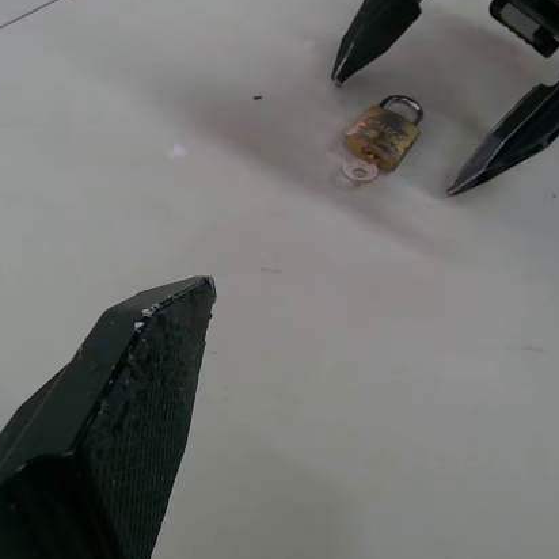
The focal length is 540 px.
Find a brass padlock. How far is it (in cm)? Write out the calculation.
Location: (381, 137)
Edge pixels: (366, 112), (410, 149)
Span in the image = sqrt((410 - 366)^2 + (149 - 112)^2) = 57 px
Physical span ≈ 2.4 cm
Distance from the camera = focal length * physical span / span in the image = 540 * 2.4 / 57 = 22.7 cm
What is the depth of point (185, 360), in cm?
8.6
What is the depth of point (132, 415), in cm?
6.7
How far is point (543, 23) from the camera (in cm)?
20.8
